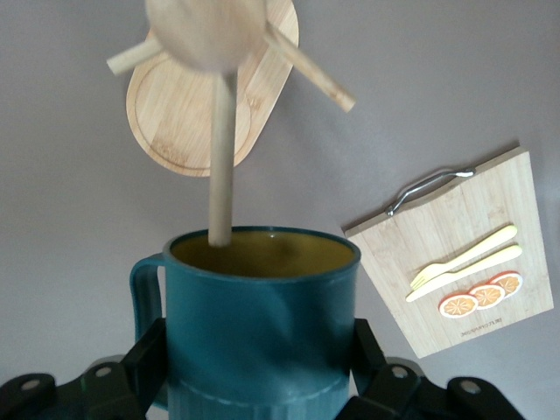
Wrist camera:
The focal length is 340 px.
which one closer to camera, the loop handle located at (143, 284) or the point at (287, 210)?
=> loop handle located at (143, 284)
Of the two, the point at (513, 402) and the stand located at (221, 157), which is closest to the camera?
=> stand located at (221, 157)
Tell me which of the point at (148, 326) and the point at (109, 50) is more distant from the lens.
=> point at (109, 50)
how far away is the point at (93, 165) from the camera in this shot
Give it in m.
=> 0.38
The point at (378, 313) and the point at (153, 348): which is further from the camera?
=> point at (378, 313)
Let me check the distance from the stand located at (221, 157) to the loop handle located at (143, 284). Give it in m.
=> 0.07
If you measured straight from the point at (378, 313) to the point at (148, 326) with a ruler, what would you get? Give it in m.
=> 0.47
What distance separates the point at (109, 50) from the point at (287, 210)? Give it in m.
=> 0.26
